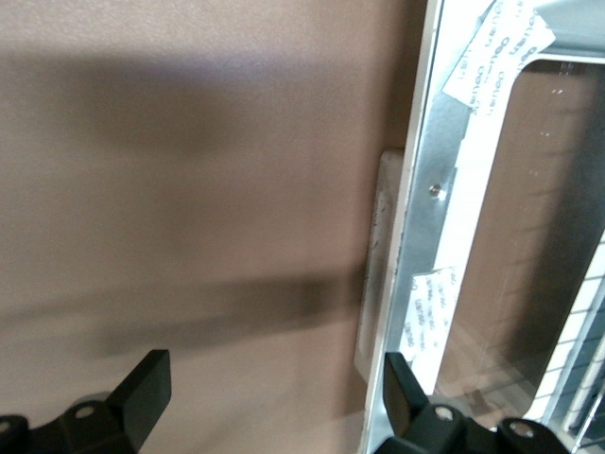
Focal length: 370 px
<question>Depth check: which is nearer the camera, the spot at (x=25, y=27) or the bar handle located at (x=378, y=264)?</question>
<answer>the spot at (x=25, y=27)</answer>
